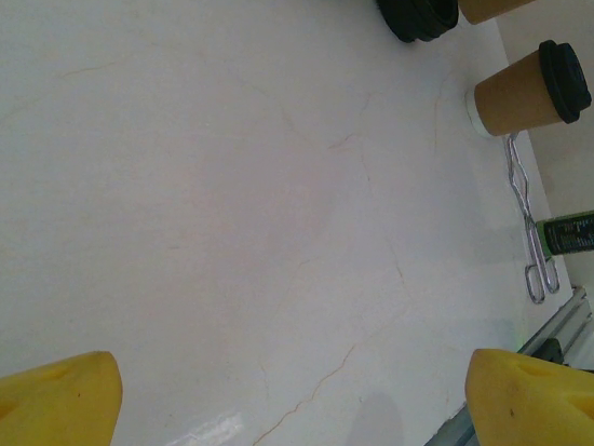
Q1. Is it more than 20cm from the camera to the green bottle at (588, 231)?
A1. yes

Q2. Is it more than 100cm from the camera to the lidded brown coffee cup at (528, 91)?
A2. no

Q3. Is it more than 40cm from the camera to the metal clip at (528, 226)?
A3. yes

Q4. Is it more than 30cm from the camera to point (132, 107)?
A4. no

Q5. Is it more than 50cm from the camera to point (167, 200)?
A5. no

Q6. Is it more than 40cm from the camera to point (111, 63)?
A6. no

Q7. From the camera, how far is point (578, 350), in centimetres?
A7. about 58.6cm

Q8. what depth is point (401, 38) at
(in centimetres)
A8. about 40.1cm

